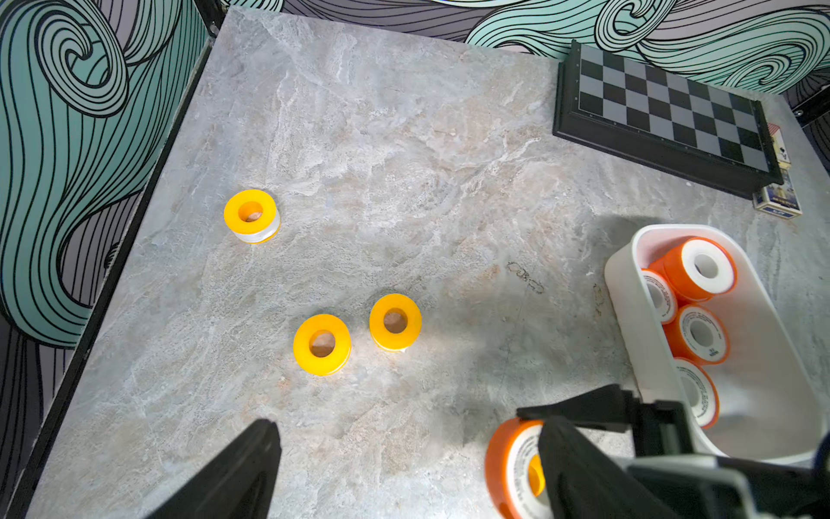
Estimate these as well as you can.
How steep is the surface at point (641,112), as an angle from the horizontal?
1 deg
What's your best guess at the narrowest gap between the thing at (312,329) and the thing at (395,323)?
0.023 metres
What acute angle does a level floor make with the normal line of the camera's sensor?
66 deg
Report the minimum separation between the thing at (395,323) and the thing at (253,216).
0.157 metres
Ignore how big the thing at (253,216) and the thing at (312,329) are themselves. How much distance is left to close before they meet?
0.119 metres
